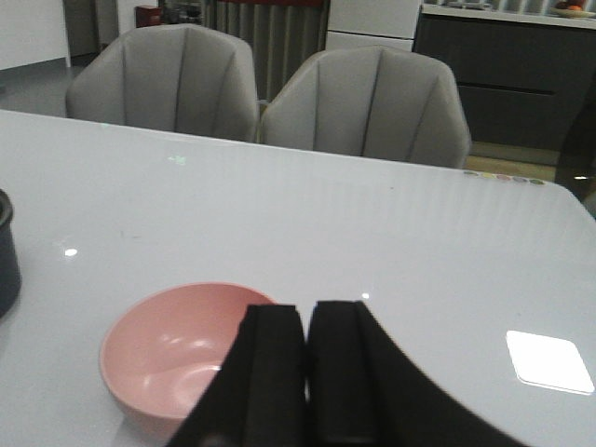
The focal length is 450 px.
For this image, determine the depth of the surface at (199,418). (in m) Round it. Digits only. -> 0.07
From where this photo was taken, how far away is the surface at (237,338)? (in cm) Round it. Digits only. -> 9
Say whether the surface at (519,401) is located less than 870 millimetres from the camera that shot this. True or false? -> true
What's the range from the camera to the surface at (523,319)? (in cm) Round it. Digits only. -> 45
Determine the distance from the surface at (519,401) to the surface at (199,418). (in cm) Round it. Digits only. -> 37
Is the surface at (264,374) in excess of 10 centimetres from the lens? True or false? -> false
